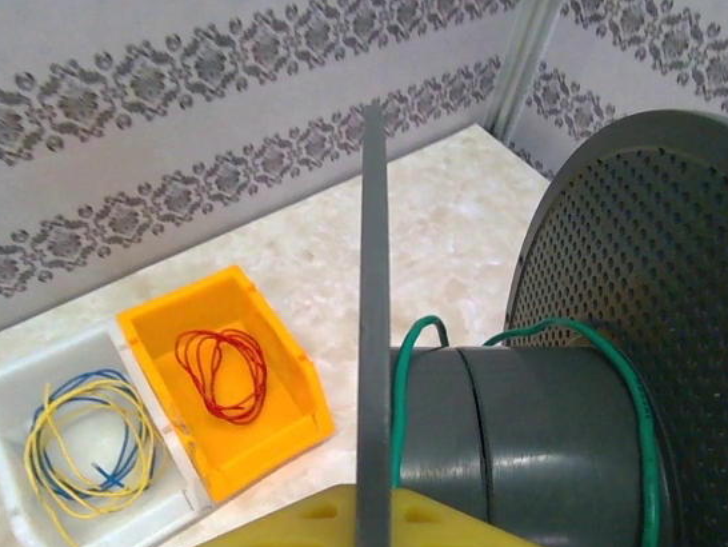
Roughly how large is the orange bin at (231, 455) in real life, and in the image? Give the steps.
Actual size ≈ 18.2 cm
Edge pixels: (184, 289), (279, 463)
Size in the image = sqrt((279 - 184)^2 + (463 - 289)^2) = 198 px
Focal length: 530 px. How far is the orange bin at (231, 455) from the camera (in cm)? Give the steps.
Distance from the camera = focal length * actual size / size in the image = 530 * 18.2 / 198 = 48.7 cm
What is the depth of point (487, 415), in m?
0.119
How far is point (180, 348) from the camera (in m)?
0.516
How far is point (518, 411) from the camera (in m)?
0.121
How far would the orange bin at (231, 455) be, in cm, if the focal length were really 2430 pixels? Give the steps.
Distance from the camera = focal length * actual size / size in the image = 2430 * 18.2 / 198 = 223.4 cm
